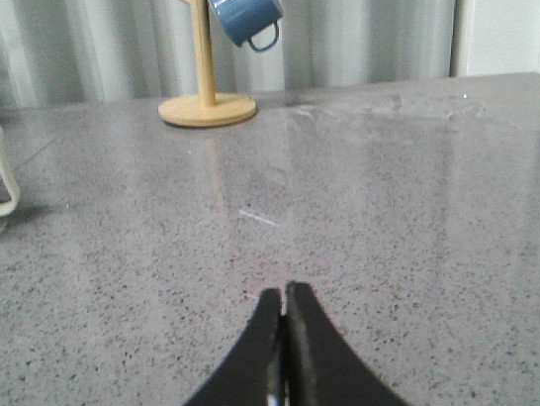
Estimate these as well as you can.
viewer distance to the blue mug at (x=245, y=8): 57 centimetres
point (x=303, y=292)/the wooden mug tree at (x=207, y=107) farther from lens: the wooden mug tree at (x=207, y=107)
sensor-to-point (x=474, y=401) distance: 20 centimetres
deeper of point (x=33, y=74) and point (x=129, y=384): point (x=33, y=74)
